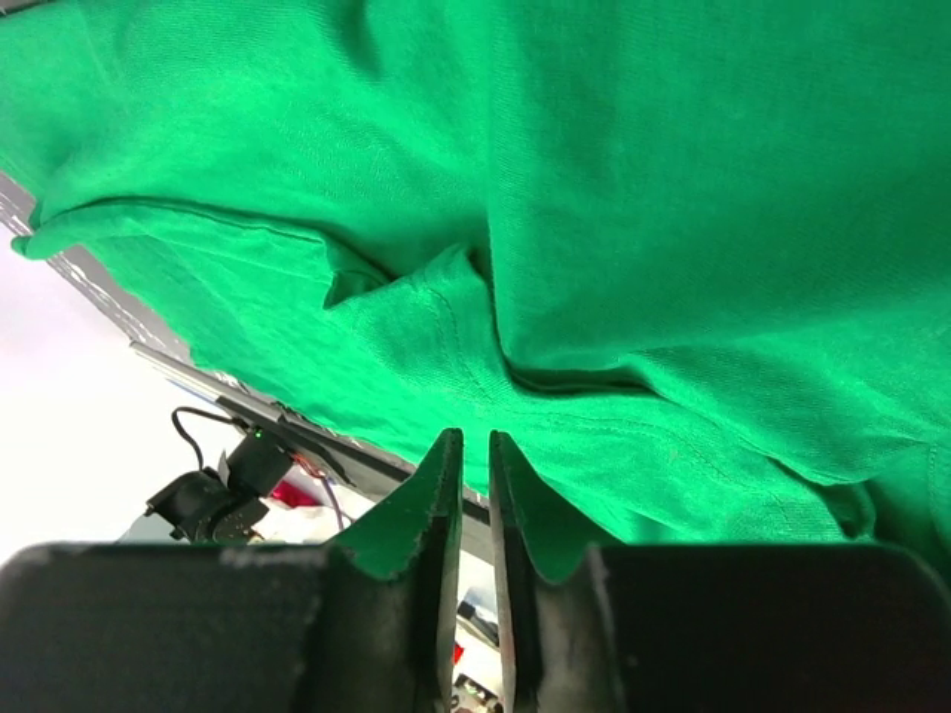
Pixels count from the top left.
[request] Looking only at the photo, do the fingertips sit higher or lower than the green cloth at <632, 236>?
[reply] lower
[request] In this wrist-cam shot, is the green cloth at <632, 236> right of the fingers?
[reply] yes
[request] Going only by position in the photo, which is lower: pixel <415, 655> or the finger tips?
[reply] pixel <415, 655>
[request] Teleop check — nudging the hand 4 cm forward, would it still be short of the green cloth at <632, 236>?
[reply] no
